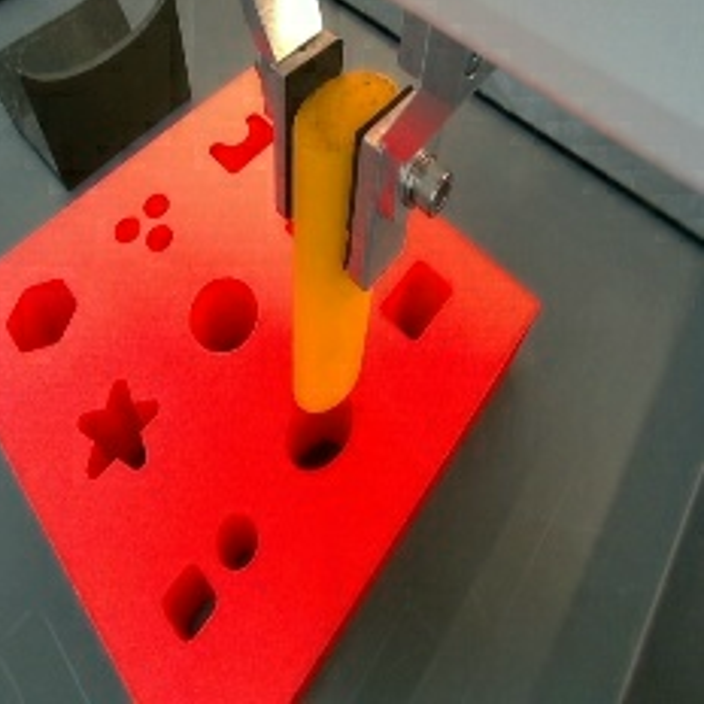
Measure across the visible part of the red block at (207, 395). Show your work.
Real size ≈ 23.1 cm
Edges: (18, 249), (395, 541)
Size in the image = √((395 − 18)² + (541 − 249)²) = 477 px
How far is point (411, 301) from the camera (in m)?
0.27
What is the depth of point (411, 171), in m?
0.11
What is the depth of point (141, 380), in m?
0.23
